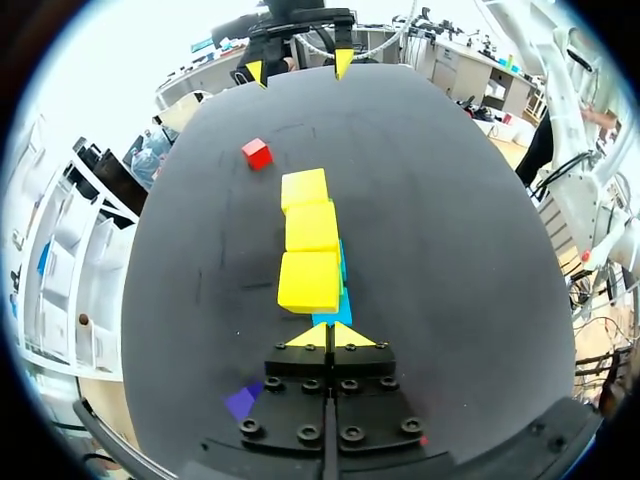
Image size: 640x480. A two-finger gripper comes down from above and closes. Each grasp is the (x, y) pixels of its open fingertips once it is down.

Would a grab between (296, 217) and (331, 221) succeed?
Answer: No

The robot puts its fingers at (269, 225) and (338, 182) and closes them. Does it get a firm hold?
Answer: Yes

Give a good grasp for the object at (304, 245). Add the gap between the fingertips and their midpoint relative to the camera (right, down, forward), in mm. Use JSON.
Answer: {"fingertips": [[282, 253], [354, 244]], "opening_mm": 53, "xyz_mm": [-8, 3, 149]}

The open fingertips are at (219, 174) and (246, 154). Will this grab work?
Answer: No

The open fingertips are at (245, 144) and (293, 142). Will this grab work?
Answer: No

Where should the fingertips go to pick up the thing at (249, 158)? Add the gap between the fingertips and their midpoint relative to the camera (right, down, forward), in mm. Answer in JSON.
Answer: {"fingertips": [[242, 168], [272, 149]], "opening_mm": 53, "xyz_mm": [-106, -127, 280]}

